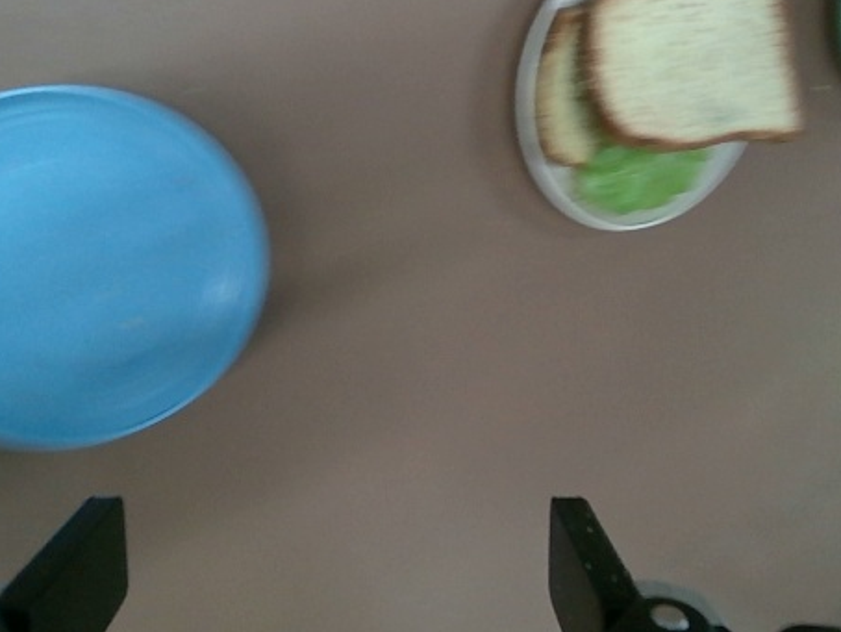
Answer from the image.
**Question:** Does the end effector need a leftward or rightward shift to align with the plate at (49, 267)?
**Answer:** left

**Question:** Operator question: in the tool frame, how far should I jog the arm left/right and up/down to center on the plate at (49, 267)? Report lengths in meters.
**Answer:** left 0.173, up 0.027

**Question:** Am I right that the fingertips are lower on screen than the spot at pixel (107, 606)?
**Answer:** No

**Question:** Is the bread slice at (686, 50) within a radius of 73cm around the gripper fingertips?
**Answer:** Yes

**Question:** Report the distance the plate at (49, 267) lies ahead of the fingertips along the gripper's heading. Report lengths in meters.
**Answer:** 0.227

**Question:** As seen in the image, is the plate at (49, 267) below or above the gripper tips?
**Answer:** Above

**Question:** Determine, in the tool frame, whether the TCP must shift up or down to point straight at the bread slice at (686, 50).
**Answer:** up

